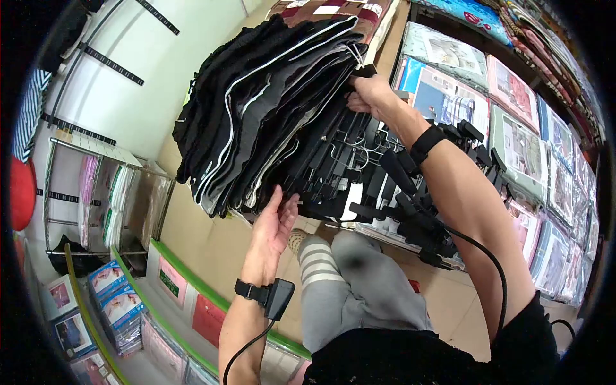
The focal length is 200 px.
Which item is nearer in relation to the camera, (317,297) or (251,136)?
(251,136)

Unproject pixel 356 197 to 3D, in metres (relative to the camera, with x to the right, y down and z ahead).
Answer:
(0.105, 0.016, 0.449)

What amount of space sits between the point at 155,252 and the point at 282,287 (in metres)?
1.42

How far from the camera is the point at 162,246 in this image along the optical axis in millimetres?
1145

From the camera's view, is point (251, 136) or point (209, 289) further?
point (209, 289)

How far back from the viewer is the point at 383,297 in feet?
1.44

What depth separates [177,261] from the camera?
42.66 inches

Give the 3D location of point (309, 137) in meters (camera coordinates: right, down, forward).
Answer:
(-0.003, -0.107, 0.393)

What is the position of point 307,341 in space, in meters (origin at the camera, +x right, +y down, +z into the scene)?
(-0.011, 0.426, 0.435)

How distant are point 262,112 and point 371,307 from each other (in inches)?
19.98

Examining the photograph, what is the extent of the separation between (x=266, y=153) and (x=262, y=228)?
5.09 inches

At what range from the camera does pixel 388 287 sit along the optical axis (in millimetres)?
454

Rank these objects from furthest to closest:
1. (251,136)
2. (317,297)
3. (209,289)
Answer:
(209,289) → (317,297) → (251,136)

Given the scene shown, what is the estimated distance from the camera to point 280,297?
10.54 inches

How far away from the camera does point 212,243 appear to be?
109.9 cm

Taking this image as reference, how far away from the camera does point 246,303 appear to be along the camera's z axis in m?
0.26

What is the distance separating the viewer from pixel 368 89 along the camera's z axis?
0.29 m

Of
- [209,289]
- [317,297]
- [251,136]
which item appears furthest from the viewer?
[209,289]

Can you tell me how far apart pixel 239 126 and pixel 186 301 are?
1.29 metres

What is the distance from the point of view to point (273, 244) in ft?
1.11

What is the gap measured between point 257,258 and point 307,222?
31.51 inches

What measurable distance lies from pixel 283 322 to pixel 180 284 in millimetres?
717
